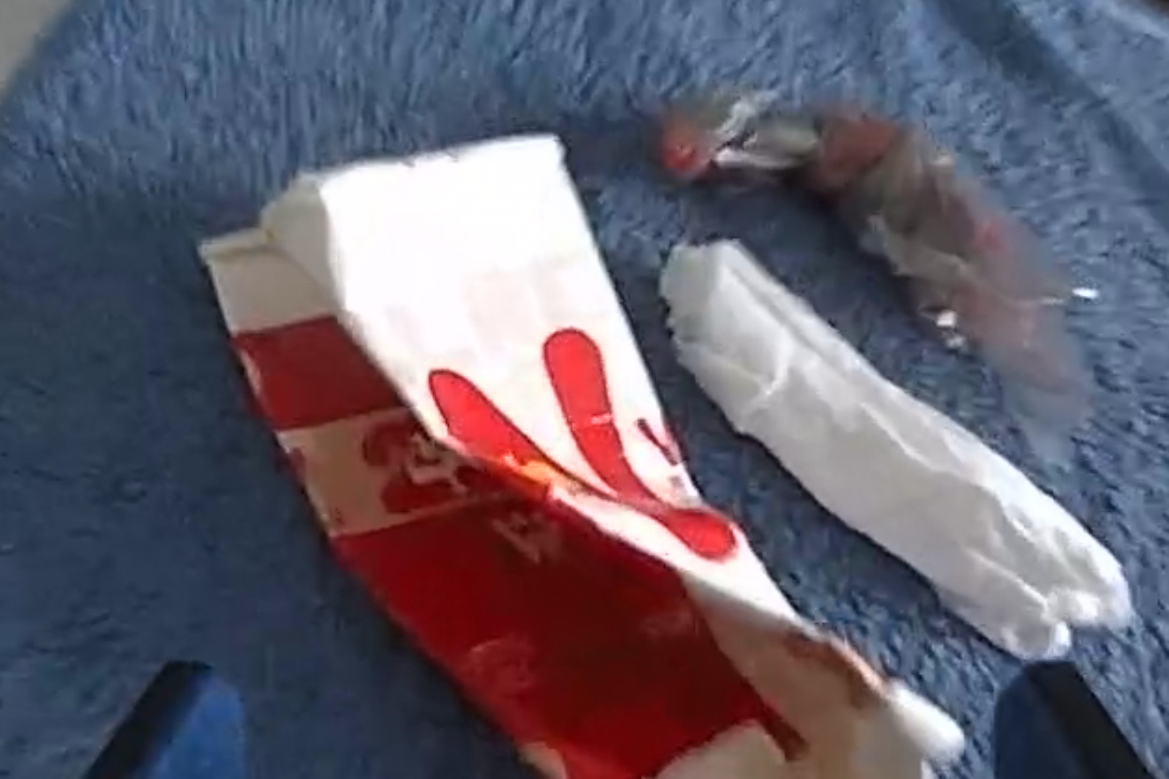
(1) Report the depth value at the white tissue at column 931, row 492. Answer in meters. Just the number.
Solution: 0.205
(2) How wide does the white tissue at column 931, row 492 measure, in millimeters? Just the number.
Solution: 28
